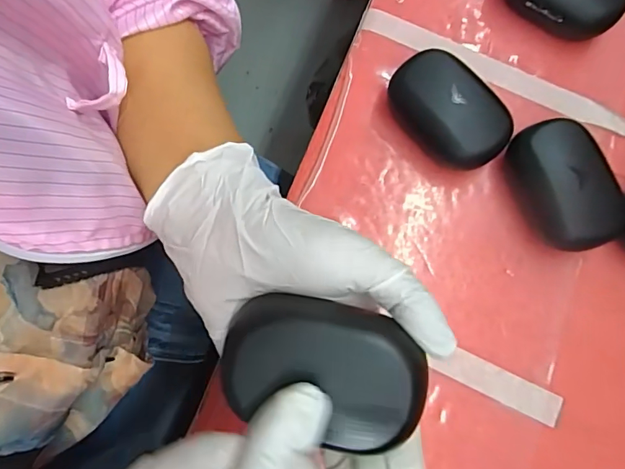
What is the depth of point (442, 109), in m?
0.292
